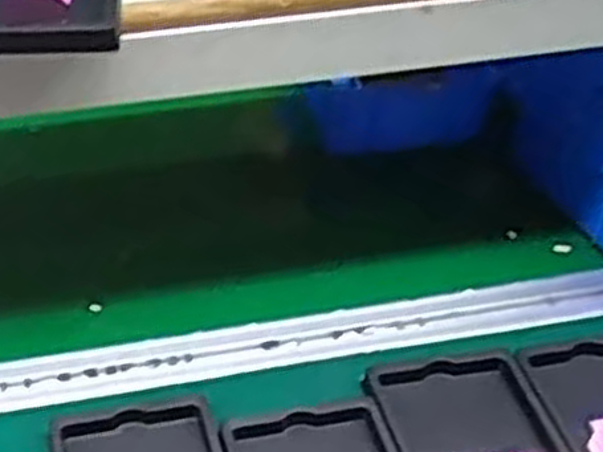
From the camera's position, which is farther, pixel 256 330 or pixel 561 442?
pixel 256 330

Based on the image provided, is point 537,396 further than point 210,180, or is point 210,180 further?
point 210,180

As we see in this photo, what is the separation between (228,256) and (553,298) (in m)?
0.246

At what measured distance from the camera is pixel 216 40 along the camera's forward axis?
0.538 metres

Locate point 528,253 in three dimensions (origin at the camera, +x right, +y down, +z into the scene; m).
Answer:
(0.154, 0.020, 0.744)

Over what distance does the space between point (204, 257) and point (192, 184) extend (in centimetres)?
6.9

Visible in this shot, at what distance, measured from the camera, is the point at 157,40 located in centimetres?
52.3

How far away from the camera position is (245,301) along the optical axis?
69.2 centimetres

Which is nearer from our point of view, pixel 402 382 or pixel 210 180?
pixel 402 382

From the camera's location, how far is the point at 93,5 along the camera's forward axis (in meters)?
0.510

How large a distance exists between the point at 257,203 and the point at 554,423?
0.937 ft

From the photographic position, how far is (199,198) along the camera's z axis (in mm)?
787

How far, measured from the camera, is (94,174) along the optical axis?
2.521 feet

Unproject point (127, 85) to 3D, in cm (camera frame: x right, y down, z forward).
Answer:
(-8.9, -7.2, 53.3)

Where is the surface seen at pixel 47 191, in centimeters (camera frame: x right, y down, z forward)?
(-19.1, -2.6, 77.4)

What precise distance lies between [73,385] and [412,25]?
0.940 ft

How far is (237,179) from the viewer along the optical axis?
776mm

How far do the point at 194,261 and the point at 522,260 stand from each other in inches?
9.82

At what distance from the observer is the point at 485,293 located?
27.63 inches

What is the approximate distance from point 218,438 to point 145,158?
257 mm

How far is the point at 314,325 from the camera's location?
674 mm

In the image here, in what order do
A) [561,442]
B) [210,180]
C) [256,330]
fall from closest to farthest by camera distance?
[561,442]
[256,330]
[210,180]

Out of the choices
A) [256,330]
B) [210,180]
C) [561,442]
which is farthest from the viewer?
[210,180]
